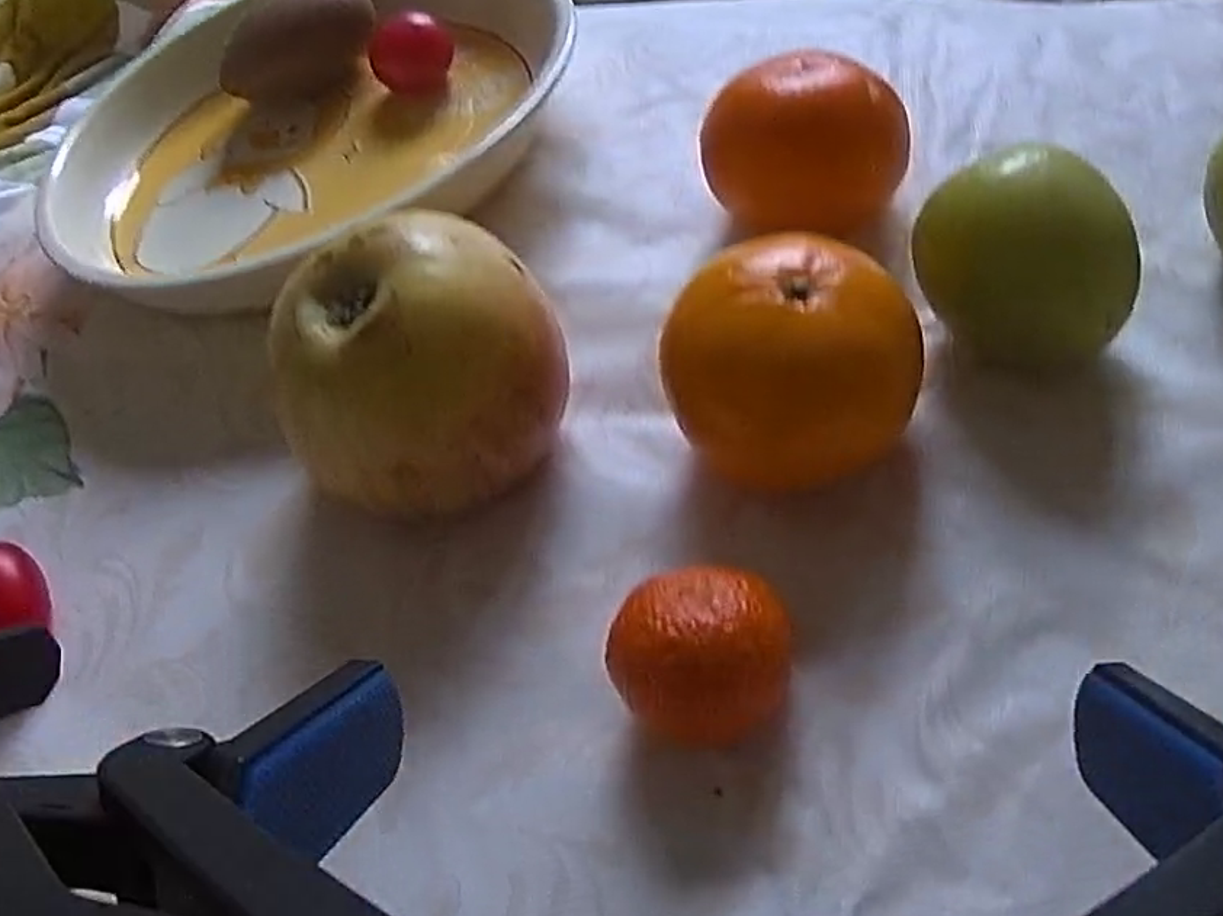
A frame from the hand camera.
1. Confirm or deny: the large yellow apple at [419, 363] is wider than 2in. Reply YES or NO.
YES
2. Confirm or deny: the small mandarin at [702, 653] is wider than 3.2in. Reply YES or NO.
NO
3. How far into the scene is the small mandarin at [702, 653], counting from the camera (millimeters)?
Roughly 187mm.
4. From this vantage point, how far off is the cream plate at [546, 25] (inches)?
Around 13.4in.
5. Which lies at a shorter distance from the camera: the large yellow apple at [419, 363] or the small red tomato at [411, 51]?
The nearer one is the large yellow apple.
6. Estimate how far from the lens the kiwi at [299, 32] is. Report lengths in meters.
The kiwi at [299, 32] sits about 0.342m away.
